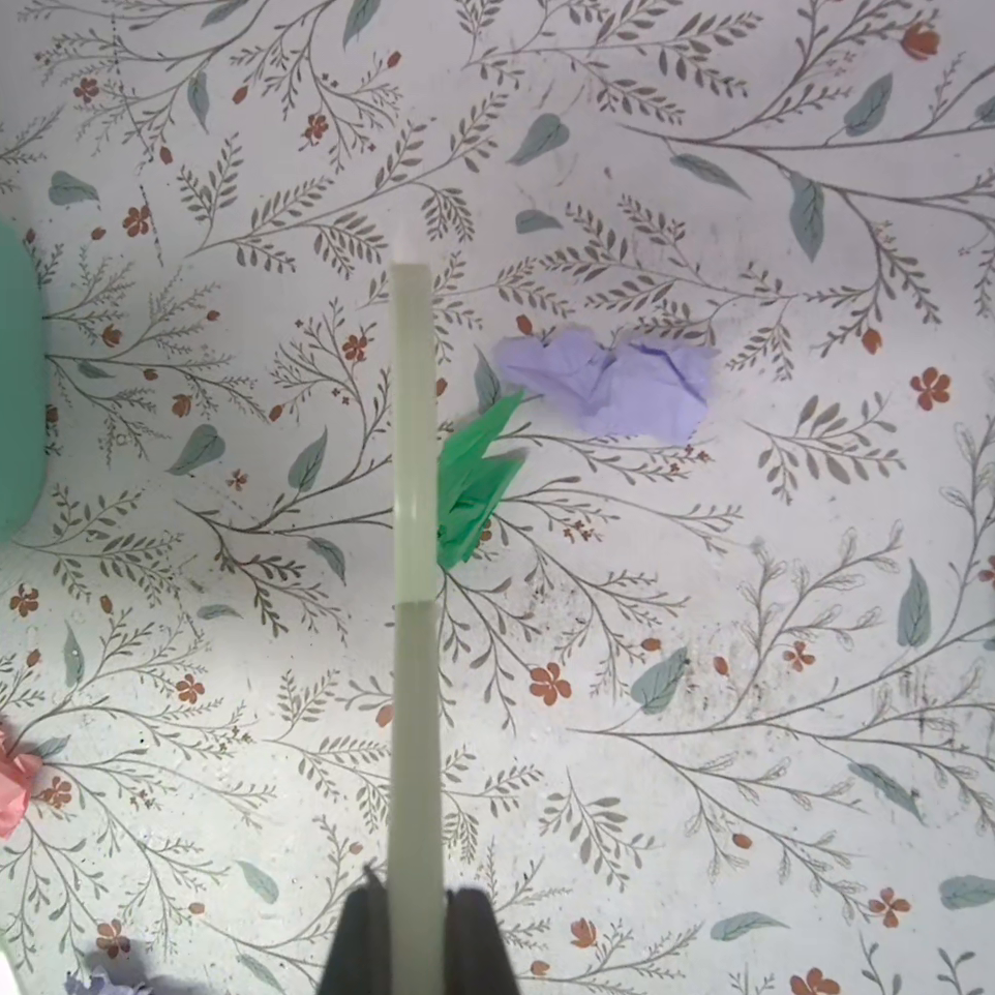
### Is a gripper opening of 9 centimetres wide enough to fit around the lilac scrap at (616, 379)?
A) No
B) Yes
B

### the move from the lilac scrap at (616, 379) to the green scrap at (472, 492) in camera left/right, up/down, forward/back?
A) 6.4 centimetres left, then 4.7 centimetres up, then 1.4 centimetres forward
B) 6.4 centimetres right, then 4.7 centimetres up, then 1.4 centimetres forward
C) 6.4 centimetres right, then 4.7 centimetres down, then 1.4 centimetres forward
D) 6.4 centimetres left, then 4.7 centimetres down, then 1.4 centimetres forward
D

